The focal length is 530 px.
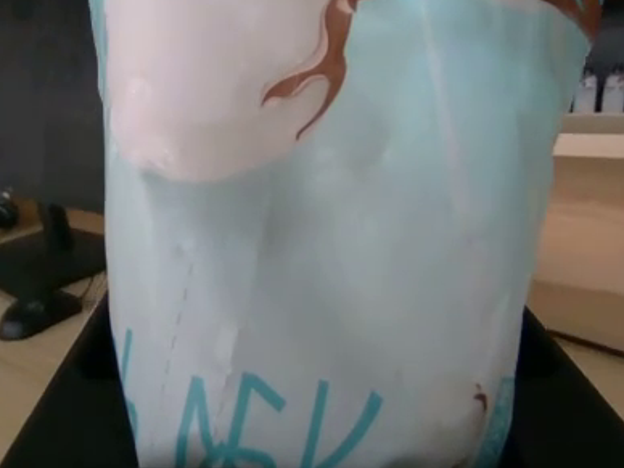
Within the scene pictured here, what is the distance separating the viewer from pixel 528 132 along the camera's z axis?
0.225 feet

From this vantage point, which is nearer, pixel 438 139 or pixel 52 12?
pixel 438 139

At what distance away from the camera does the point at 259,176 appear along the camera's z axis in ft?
0.20

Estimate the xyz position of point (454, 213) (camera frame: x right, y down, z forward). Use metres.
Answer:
(0.017, -0.002, 0.066)

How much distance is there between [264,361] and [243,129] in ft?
0.10

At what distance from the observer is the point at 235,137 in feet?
0.20

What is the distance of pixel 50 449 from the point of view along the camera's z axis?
67mm

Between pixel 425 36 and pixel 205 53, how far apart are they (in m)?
0.03

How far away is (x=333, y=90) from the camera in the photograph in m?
0.06

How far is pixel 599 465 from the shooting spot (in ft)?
0.23

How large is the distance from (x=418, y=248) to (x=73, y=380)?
56 mm

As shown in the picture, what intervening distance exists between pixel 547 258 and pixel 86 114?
0.53m

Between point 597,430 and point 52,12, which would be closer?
point 597,430

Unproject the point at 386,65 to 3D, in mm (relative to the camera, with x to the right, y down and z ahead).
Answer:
(8, -19, 62)

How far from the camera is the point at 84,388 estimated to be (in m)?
0.08

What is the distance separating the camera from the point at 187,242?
6.4cm

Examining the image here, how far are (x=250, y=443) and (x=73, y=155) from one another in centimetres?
60.1

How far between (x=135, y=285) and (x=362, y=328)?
30 mm

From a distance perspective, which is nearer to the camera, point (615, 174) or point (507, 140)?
point (507, 140)

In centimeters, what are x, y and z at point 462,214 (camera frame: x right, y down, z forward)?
(1.8, -0.2, 6.6)

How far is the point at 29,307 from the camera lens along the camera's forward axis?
1.741 ft
